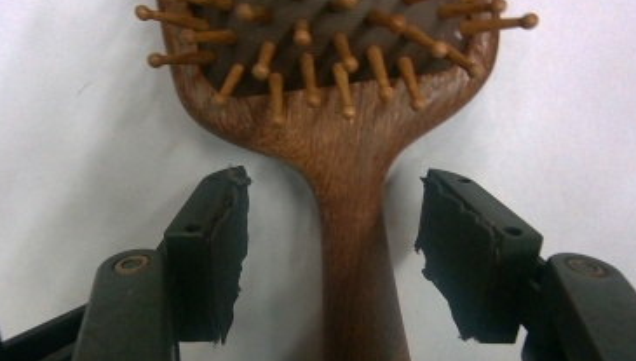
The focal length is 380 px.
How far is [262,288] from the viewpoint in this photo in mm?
115

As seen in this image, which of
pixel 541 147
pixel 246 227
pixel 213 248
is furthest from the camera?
pixel 541 147

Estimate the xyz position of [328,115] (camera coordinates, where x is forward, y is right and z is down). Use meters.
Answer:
(0.078, 0.002, -0.013)

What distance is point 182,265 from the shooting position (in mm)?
66

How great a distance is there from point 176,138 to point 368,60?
0.203 ft

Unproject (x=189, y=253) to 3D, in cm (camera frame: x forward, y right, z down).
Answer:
(6.6, -2.3, 1.3)

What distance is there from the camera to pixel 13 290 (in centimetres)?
11.1

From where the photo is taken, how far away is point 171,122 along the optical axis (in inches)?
4.21

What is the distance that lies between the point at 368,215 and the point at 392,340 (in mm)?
28

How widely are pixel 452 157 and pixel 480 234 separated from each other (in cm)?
4.5

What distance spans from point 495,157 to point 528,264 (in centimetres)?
5.2

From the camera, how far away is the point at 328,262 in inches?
3.34

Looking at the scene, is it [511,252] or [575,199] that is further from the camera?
[575,199]

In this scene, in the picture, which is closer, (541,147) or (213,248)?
(213,248)

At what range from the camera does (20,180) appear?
107mm

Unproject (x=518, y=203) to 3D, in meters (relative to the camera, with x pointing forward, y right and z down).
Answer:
(0.116, 0.060, 0.007)

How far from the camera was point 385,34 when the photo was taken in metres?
0.071

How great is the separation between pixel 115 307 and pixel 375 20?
65 mm

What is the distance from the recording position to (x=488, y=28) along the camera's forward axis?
0.243ft

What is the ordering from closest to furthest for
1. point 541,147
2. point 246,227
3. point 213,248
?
1. point 213,248
2. point 246,227
3. point 541,147

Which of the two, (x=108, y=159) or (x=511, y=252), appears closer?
(x=511, y=252)

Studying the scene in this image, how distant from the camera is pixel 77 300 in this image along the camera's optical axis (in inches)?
4.43

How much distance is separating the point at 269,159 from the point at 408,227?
0.046 metres
